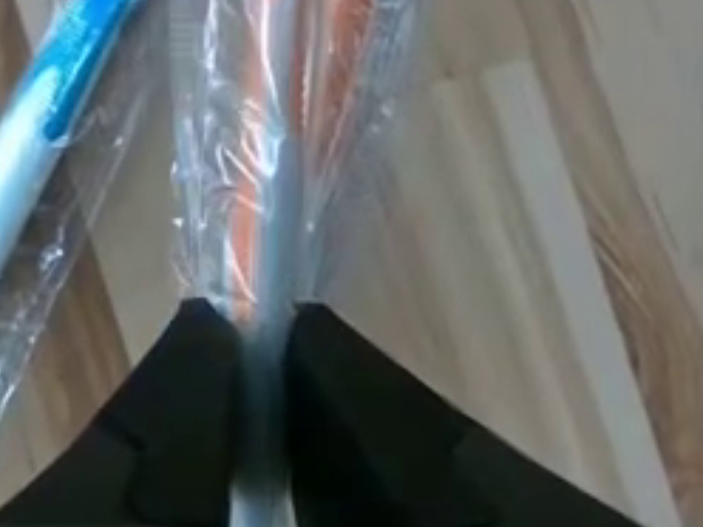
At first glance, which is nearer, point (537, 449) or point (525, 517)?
point (525, 517)

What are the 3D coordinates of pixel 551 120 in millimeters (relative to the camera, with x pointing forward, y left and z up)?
(177, -36, 27)

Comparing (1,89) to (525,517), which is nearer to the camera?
(525,517)

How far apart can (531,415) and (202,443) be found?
117mm

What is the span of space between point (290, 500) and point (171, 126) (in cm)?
9.0

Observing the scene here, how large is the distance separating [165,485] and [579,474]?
13.0cm

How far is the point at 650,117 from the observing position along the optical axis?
0.590 feet

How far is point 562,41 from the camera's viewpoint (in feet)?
0.58

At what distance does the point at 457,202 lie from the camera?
175 mm

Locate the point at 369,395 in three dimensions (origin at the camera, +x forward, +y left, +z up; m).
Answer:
(0.083, -0.001, -0.011)

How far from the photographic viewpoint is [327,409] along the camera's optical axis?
0.08 meters

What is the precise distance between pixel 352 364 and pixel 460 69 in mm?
97

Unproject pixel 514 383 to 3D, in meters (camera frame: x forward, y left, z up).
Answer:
(0.178, -0.029, -0.022)

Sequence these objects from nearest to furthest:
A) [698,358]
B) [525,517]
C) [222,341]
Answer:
[525,517]
[222,341]
[698,358]

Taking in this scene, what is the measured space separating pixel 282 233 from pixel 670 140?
0.10 m

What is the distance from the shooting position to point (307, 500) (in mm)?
89

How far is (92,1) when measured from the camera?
15.7 centimetres

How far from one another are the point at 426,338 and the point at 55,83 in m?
0.08

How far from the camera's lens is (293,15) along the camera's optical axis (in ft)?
0.39

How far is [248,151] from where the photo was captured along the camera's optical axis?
0.12 meters

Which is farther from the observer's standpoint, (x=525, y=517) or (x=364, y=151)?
(x=364, y=151)

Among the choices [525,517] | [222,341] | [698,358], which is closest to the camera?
[525,517]

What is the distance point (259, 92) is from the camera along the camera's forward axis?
0.12 metres
